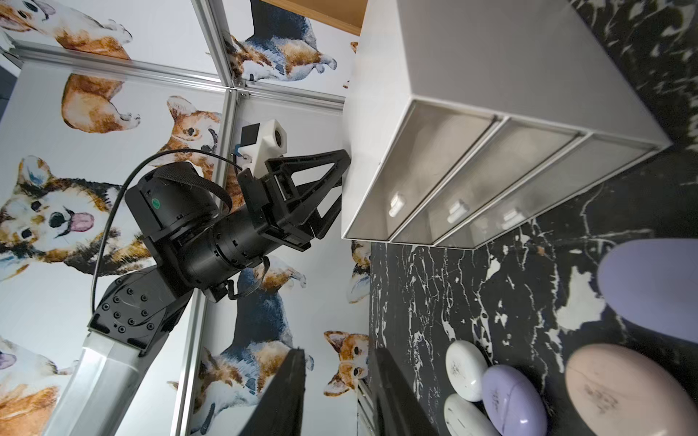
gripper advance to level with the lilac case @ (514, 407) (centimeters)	4
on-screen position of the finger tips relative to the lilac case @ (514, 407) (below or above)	above
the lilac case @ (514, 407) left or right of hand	right
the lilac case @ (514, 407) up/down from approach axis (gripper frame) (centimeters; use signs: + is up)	-11
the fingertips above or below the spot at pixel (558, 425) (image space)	above
